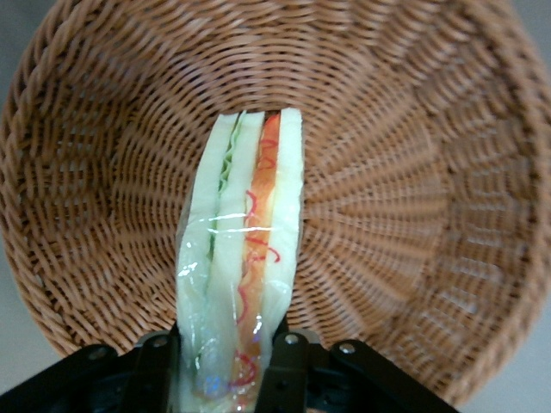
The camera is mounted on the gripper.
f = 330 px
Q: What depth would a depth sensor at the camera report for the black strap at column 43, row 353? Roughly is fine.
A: There isn't a black strap in this view.
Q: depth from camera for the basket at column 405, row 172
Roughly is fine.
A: 20 cm, roughly.
